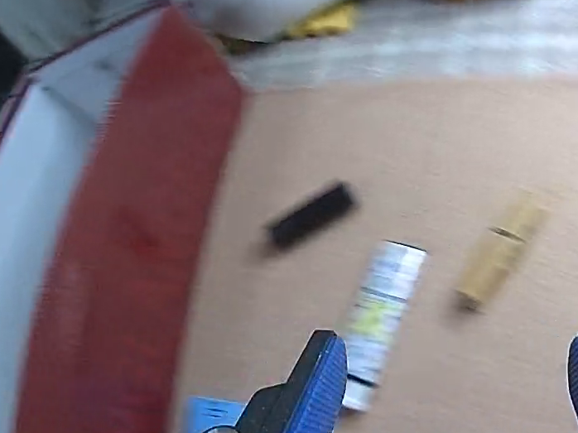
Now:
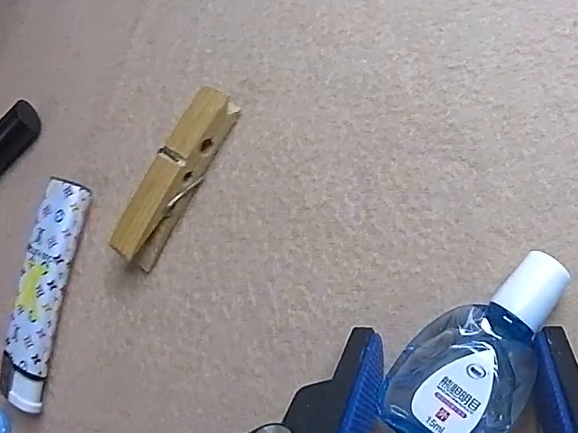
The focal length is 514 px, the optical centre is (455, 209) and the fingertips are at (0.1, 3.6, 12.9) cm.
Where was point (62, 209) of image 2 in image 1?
[400, 263]
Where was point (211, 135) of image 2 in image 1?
[530, 222]
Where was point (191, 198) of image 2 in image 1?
[513, 263]
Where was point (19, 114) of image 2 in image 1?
[342, 189]
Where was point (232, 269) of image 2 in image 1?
[545, 310]
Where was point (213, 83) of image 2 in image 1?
[521, 186]
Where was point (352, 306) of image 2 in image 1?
out of view
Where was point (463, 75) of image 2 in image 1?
out of view
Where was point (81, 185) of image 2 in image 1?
[416, 247]
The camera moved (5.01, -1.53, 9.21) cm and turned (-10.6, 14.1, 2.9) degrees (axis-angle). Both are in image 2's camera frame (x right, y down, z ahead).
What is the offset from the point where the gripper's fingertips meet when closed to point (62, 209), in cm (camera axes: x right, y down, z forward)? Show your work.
In image 1: (400, 263)
Lens distortion: too large to triangulate
Depth by eye: about 13.7 cm
Right of the camera: about -13.3 cm
Down from the camera: about 0.0 cm
Offset = (right, down, depth) - fingertips = (-13.3, 0.0, 13.7) - (0.1, 3.6, 12.9) = (-13.4, -3.6, 0.8) cm
Between the fingers? no
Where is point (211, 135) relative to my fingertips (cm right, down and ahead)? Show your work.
In image 1: (530, 222)
Lens distortion: too large to triangulate
Depth by eye: about 14.4 cm
Right of the camera: about -7.5 cm
Down from the camera: about -2.3 cm
Offset = (right, down, depth) - fingertips = (-7.5, -2.3, 14.4) - (0.1, 3.6, 12.9) = (-7.6, -5.9, 1.5) cm
Between the fingers? no
